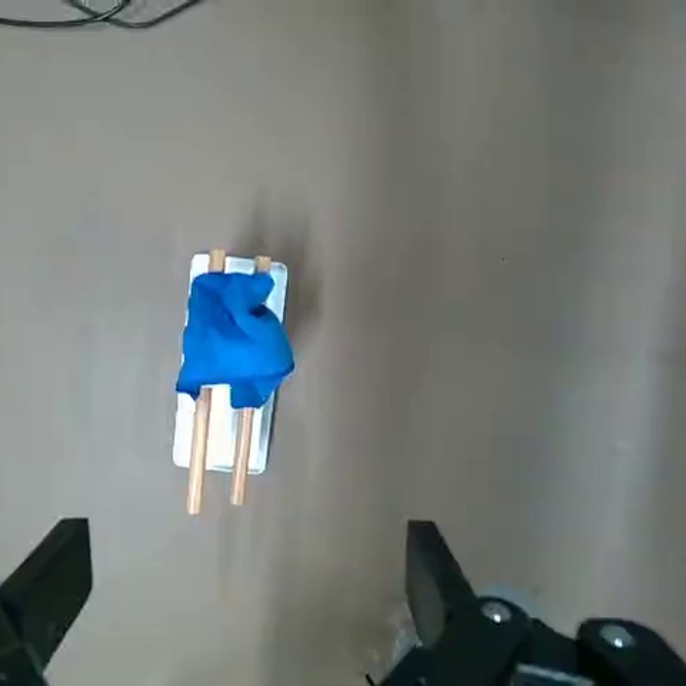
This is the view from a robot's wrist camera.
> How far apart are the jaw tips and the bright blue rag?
11 inches
